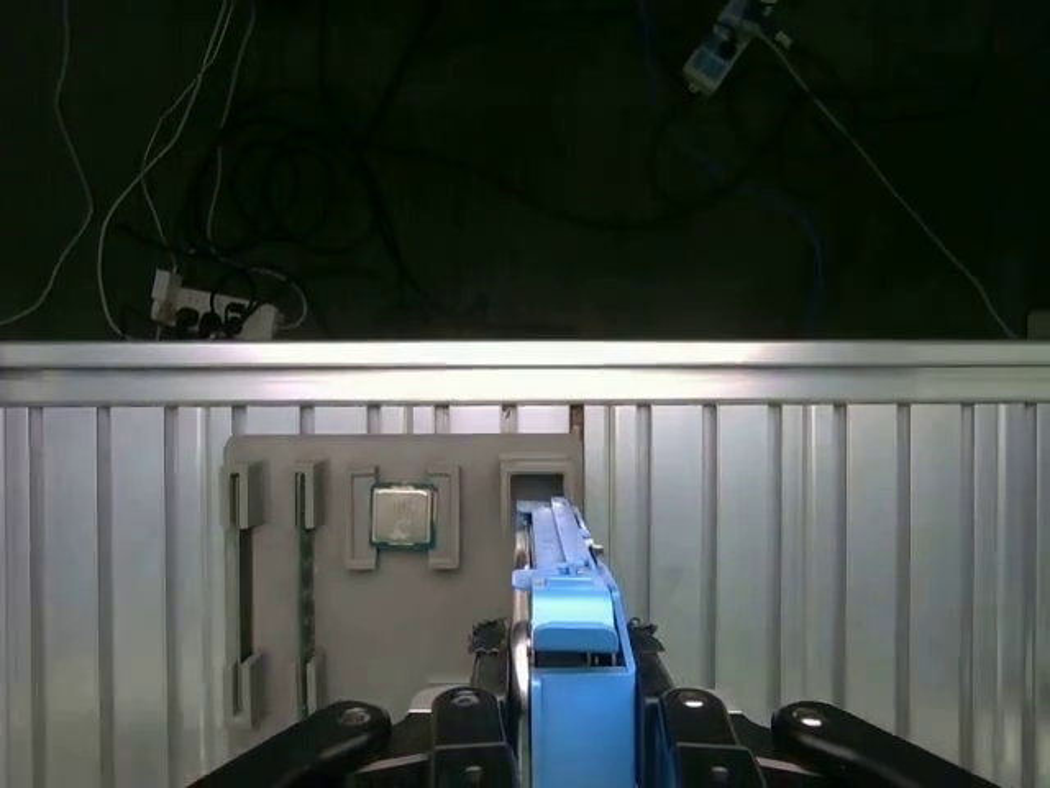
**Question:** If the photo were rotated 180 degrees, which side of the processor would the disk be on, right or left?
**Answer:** Left

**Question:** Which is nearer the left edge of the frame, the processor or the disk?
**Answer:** The processor

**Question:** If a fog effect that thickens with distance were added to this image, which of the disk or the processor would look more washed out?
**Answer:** The processor

